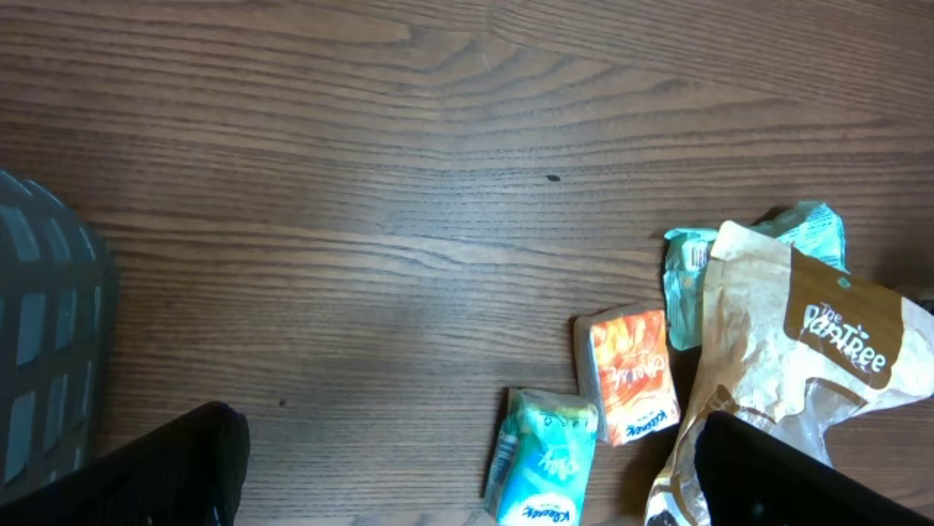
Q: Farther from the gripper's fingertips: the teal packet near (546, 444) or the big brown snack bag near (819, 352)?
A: big brown snack bag
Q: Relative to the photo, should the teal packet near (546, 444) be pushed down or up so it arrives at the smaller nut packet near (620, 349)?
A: up
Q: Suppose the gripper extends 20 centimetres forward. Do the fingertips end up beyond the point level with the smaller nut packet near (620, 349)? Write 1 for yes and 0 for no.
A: 1
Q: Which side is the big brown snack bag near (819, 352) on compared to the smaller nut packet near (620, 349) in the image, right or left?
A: right
